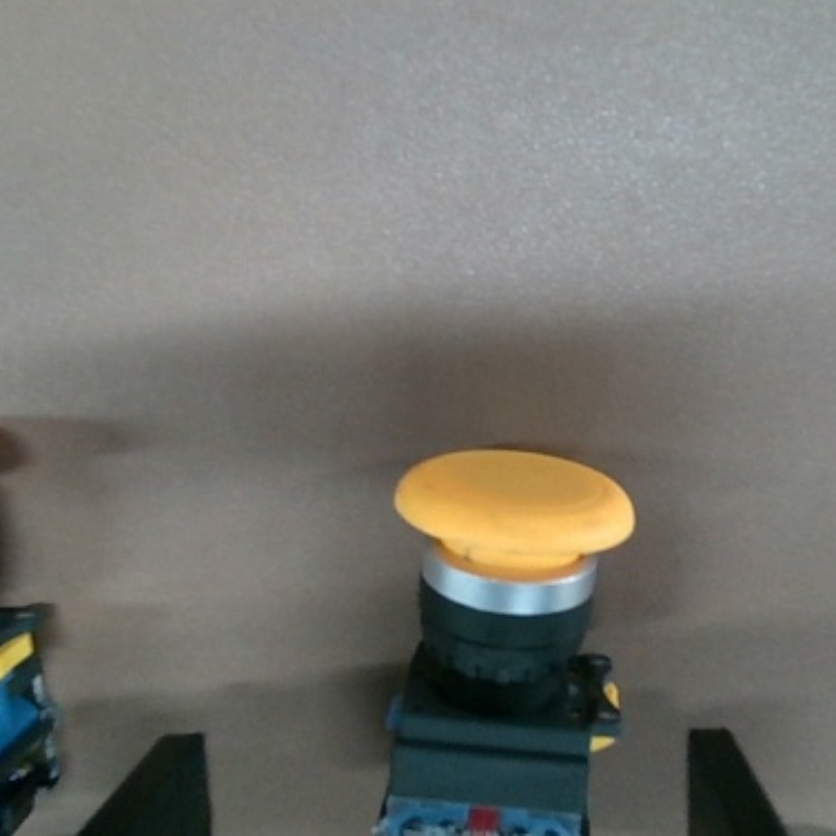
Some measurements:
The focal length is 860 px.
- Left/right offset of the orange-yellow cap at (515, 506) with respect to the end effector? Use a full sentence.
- The arm's lateral step to align the jaws with the orange-yellow cap at (515, 506) is 0.013 metres to the right.
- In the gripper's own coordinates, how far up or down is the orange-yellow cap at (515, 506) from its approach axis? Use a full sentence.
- Looking through the wrist camera, the vertical separation between the gripper's forward line and the orange-yellow cap at (515, 506) is 0.051 metres up.
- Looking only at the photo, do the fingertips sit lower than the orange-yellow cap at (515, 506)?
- Yes.
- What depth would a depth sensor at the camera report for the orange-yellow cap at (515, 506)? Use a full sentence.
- From the look of it, the orange-yellow cap at (515, 506) is 0.141 metres from the camera.
